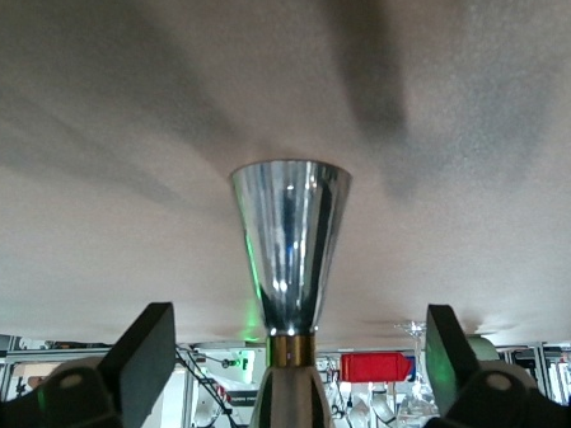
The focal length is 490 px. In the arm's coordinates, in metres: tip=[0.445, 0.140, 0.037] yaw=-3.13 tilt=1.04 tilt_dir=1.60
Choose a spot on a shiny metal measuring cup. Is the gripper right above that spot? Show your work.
Shiny metal measuring cup: at (290, 243)
Where the gripper would land: (297, 204)
Error right in the image ≈ -0.001 m
Error up in the image ≈ 0.027 m (as if seen from straight overhead; perspective puts the point's pixel below the landing spot)
Image right, in the arm's axes = (cos(yaw), sin(yaw)) = (cos(-3.13), sin(-3.13)) = (-1.000, -0.012)
Image up, in the arm's axes = (-sin(yaw), cos(yaw)) = (0.012, -1.000)
Move = error right × image right + error up × image up = -0.001 × (-1.000, -0.012) + 0.027 × (0.012, -1.000) = (0.001, -0.027) m
Target = tip + move = (0.445, 0.140) + (0.001, -0.027) = (0.446, 0.113) m
Distance to move = √(0.001² + (-0.027)²) = 0.027 m
Lined up (within 0.02 m)? 0.027 ≥ 0.02, so no
